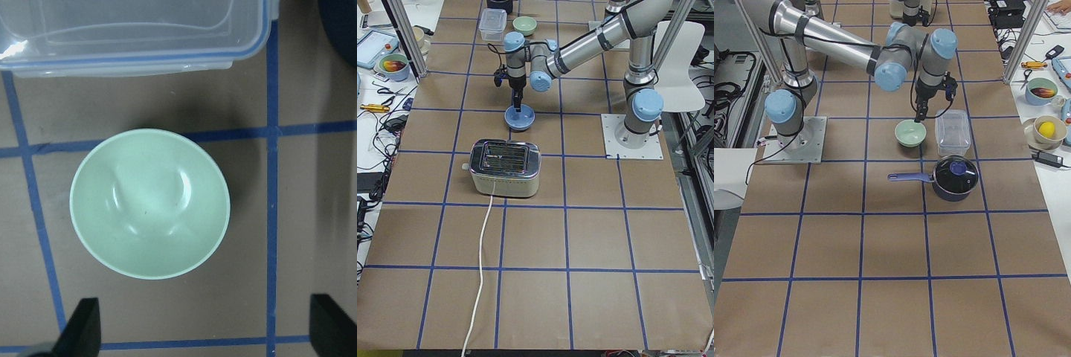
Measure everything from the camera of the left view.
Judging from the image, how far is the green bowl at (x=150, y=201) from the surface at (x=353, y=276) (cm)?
roughly 22.6 centimetres
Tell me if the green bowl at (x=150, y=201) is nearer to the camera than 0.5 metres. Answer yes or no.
Yes
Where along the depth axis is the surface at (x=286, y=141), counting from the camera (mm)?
Looks like 323 millimetres.
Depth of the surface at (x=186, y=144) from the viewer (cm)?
27.7 centimetres.
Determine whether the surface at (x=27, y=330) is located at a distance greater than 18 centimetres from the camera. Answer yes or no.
Yes
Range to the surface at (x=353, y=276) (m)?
Approximately 0.363 metres.
